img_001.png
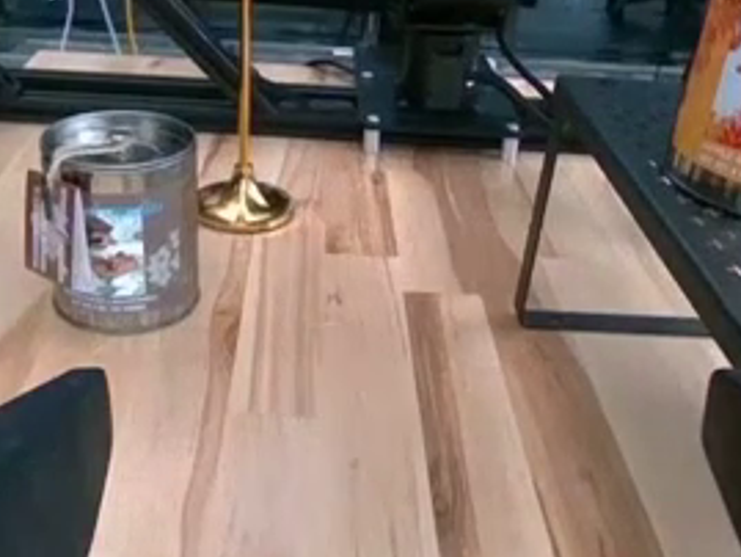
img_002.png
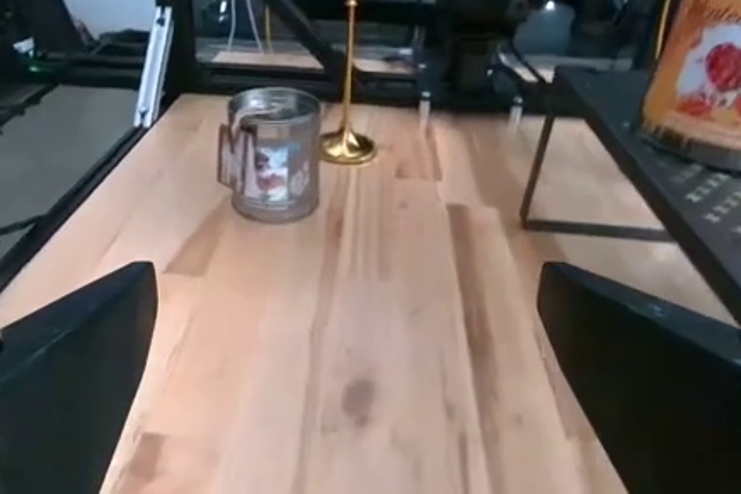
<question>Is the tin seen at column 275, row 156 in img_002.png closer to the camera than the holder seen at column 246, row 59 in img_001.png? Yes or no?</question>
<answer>Yes</answer>
